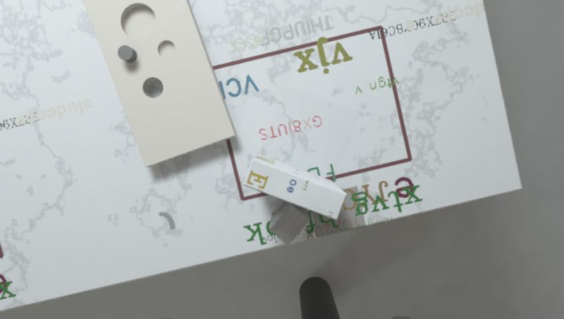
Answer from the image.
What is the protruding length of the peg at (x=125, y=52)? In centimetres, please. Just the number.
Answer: 1.0
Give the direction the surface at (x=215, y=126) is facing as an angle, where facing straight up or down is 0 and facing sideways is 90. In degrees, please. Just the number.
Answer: 0
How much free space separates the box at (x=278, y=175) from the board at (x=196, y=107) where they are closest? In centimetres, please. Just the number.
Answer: 2.6
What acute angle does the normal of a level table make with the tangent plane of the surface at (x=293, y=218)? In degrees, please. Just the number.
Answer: 90
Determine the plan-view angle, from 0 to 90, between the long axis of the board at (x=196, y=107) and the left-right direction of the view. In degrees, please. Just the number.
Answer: 70
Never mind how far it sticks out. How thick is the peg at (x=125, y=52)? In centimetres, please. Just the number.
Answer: 1.2
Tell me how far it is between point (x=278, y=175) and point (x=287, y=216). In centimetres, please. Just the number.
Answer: 5.1
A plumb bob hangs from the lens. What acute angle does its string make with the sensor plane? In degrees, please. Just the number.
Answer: 87
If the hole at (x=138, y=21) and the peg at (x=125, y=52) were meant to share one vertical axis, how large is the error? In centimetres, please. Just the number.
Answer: 2.9
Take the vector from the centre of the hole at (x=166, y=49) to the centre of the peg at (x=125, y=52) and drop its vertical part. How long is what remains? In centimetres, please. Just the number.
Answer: 3.1
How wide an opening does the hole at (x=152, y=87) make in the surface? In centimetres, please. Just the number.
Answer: 1.7
